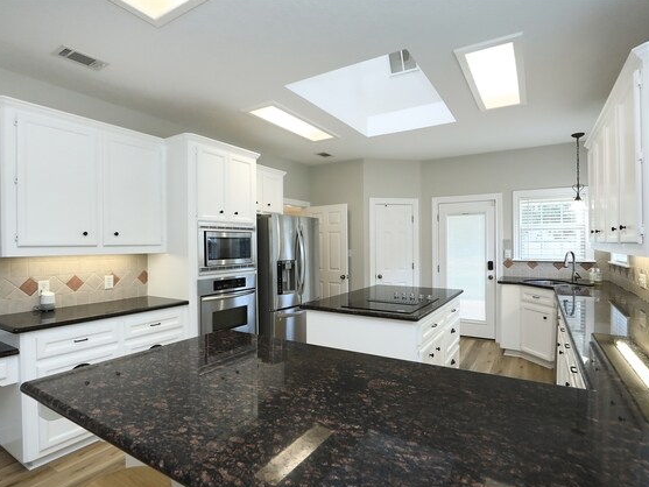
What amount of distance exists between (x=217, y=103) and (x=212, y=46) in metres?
0.95

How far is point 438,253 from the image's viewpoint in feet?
17.7

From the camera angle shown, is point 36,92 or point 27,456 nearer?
point 27,456

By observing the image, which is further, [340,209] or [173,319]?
[340,209]

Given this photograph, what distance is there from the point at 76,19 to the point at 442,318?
3065 mm

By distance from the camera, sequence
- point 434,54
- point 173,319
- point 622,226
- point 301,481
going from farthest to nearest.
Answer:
point 173,319, point 434,54, point 622,226, point 301,481

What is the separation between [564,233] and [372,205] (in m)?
2.50

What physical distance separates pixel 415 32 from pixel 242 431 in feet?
7.54

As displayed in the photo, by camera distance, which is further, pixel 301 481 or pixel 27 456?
pixel 27 456

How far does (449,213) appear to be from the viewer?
5348 mm

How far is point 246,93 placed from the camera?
3.05 meters

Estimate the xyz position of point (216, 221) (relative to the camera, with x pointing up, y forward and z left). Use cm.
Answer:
(20, 334, 99)

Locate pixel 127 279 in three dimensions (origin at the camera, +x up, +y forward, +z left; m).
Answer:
(-0.32, 3.32, 1.78)

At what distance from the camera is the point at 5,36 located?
7.32ft

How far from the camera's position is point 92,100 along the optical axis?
310 centimetres

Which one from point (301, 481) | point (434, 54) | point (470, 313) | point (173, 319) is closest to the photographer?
point (301, 481)

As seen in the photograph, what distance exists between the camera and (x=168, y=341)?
2994mm

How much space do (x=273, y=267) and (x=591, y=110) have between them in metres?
3.45

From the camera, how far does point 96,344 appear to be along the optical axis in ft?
8.40

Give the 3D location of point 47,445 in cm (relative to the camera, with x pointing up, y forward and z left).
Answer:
(-127, 231, 174)

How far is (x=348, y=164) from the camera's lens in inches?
215

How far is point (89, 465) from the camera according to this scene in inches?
91.7

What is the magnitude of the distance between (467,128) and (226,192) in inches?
105
